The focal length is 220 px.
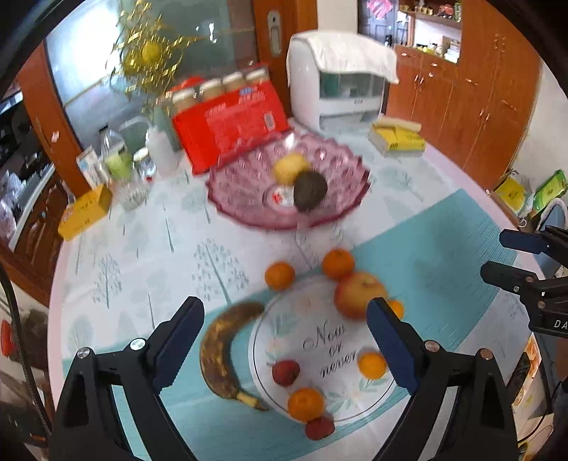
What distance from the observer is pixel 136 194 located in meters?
0.419

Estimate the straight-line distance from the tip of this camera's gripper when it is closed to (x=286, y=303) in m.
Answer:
0.166

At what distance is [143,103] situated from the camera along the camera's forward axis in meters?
0.435

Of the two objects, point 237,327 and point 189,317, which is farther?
point 237,327

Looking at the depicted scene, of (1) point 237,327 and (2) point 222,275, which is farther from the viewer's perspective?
(2) point 222,275

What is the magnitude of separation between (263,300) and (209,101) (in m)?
0.421

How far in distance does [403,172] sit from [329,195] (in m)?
0.227

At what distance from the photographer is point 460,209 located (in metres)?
0.370

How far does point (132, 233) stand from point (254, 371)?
0.368 metres

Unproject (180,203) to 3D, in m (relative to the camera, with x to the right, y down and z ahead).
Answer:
(-0.218, -0.079, 0.424)

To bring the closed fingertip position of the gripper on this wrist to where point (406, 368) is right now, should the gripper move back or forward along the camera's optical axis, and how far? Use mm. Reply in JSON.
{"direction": "back", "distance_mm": 68}

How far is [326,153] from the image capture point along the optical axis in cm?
41.4

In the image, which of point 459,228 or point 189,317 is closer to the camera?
point 189,317

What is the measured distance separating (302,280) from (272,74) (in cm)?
59.7

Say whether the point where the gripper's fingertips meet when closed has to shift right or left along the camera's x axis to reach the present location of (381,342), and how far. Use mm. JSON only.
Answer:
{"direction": "right", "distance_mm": 47}

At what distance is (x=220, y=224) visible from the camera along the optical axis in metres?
0.379

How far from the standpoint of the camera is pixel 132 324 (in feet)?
0.886

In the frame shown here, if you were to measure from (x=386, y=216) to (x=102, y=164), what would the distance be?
27.34 inches

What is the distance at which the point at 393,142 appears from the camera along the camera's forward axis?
448mm

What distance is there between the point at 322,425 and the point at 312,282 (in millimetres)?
195

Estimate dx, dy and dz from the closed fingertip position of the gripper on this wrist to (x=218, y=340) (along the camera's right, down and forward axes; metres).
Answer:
(-0.077, 0.086, 0.104)

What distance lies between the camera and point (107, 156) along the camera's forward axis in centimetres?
39.8

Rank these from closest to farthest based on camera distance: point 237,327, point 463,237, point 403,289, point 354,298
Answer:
point 354,298, point 237,327, point 403,289, point 463,237

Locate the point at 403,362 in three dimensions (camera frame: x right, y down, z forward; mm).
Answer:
(47, 48, 66)

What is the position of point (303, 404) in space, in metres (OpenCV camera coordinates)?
(0.022, 0.172, 0.182)

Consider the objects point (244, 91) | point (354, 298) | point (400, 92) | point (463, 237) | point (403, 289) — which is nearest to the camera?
point (354, 298)

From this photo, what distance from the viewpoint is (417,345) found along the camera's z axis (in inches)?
2.61
